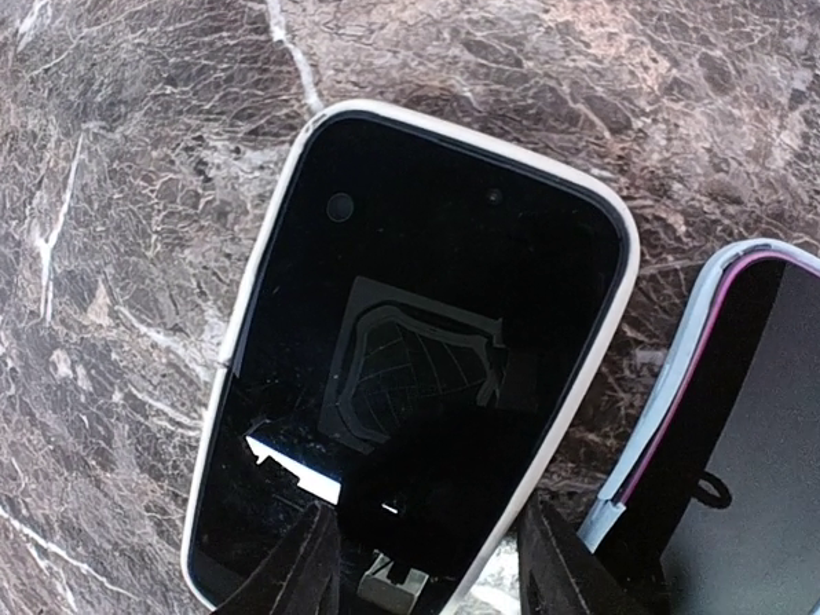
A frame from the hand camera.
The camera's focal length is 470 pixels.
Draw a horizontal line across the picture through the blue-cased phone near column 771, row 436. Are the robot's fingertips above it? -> No.
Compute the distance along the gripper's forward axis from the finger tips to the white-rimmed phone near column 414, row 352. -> 1.9 centimetres.
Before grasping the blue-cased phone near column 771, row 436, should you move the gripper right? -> Yes.
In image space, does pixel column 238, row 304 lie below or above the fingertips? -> Above.
